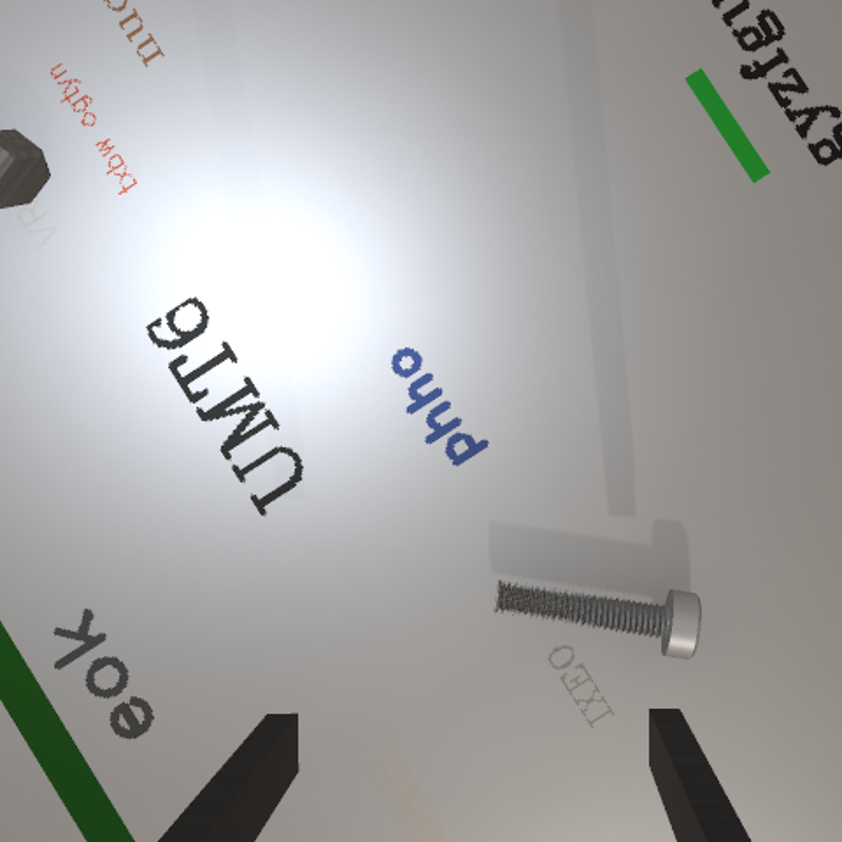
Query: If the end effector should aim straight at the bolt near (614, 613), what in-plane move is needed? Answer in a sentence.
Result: The offset is 31 mm to the right and 19 mm up.
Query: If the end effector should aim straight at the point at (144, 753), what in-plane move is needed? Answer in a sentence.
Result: The offset is 83 mm to the left and 18 mm down.
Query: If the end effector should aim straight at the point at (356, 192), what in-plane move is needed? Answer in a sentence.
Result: The offset is 31 mm to the left and 120 mm up.
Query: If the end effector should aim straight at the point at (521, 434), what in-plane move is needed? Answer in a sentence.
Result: The offset is 9 mm to the right and 60 mm up.
